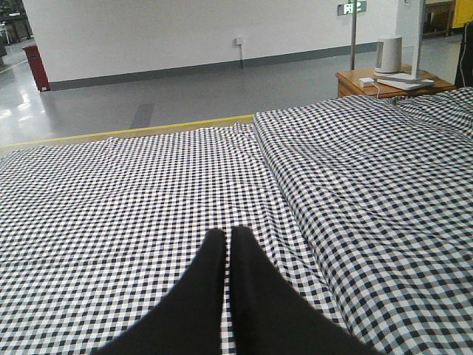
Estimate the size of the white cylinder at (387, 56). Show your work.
True size ~ 17.7 cm
Endpoints: (387, 73), (389, 36)
Size in pixels = sqrt((389 - 387)**2 + (73 - 36)**2) = 37 px
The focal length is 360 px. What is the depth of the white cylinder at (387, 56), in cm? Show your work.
Distance from the camera = focal length * true size / size in pixels = 360 * 17.7 / 37 = 172.2 cm
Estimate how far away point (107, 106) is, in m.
3.867
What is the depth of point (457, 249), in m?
0.607
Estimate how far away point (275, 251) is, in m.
0.770
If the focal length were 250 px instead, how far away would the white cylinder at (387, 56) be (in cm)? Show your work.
Distance from the camera = focal length * true size / size in pixels = 250 * 17.7 / 37 = 119.6 cm
